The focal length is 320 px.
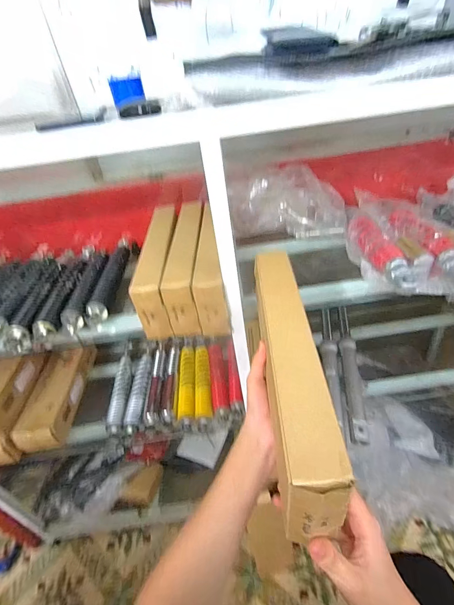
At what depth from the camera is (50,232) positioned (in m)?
0.947

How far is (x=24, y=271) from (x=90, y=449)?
694 mm

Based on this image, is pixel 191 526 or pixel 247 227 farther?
pixel 247 227

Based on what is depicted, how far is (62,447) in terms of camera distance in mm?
880

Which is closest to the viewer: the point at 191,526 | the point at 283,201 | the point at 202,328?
the point at 191,526

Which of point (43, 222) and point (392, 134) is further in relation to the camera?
point (43, 222)

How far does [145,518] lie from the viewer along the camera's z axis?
1.054m

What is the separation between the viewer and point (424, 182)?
2.909 feet

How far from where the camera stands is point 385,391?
1006 millimetres

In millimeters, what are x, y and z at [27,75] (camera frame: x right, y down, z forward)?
(-438, -503, 731)

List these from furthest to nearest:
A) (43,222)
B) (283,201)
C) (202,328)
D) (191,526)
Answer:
(43,222), (283,201), (202,328), (191,526)

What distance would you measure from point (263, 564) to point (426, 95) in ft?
3.911

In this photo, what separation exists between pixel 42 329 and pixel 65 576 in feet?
3.014

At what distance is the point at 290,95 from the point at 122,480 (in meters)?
1.158

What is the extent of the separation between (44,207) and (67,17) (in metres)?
0.437

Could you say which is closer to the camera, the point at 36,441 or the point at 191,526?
the point at 191,526

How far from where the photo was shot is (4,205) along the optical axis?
0.899m

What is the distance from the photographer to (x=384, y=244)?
0.657m

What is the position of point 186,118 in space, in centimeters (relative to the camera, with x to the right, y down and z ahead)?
(-5.0, -23.8, 41.5)

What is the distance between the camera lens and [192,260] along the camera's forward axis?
0.604m

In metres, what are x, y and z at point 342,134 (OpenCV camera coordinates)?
(0.317, -0.457, 0.852)

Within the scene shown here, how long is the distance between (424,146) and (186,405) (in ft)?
3.340

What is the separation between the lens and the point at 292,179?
0.763 meters
